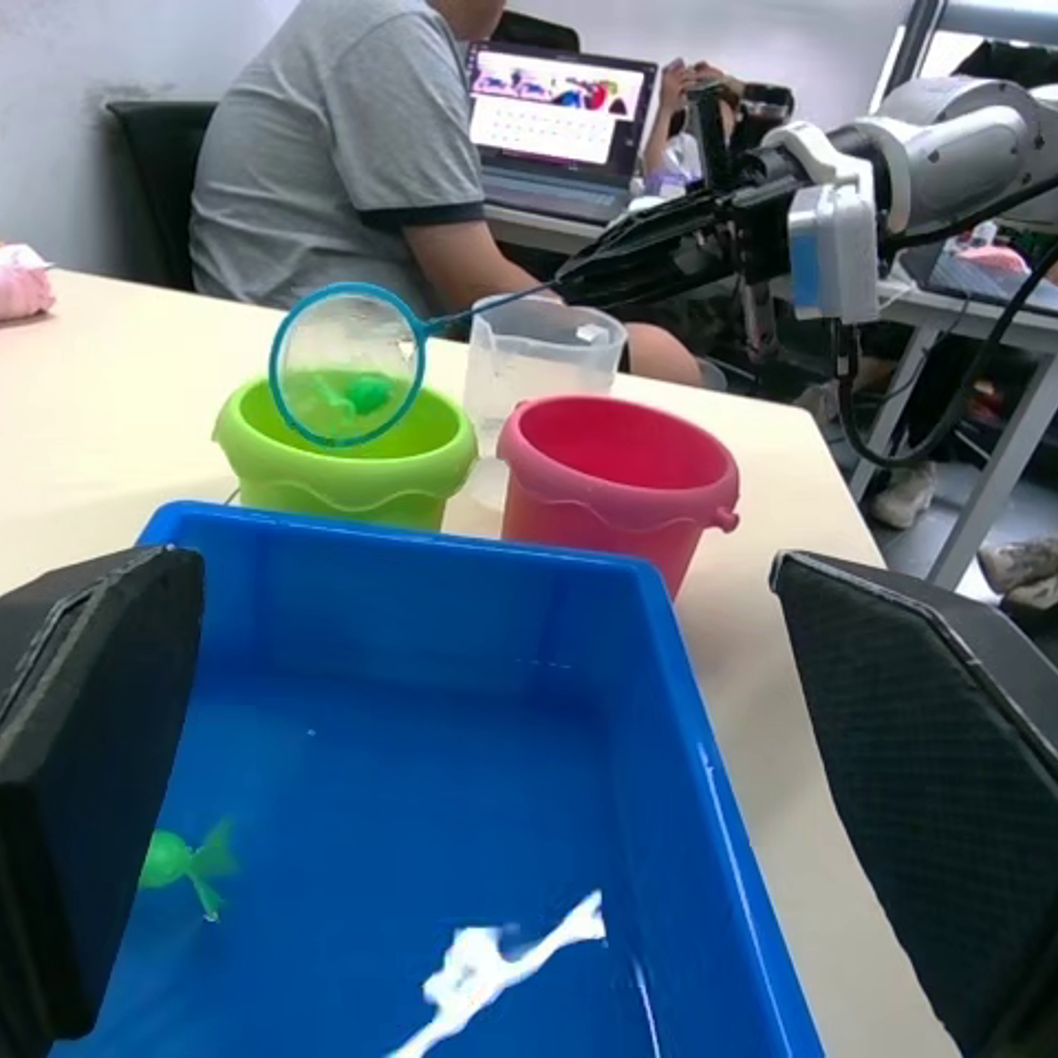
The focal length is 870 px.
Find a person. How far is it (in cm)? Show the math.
Location: (344, 155)
Endpoints: (199, 158), (477, 158)
Size in pixels = 477 - 199 = 278 px
Physical size ≈ 30.9 cm
Distance from the camera = focal length × physical size / size in pixels = 870 × 30.9 / 278 = 96.7 cm
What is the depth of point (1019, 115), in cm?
36.8
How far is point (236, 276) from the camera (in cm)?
98.6
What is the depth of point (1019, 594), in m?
1.722
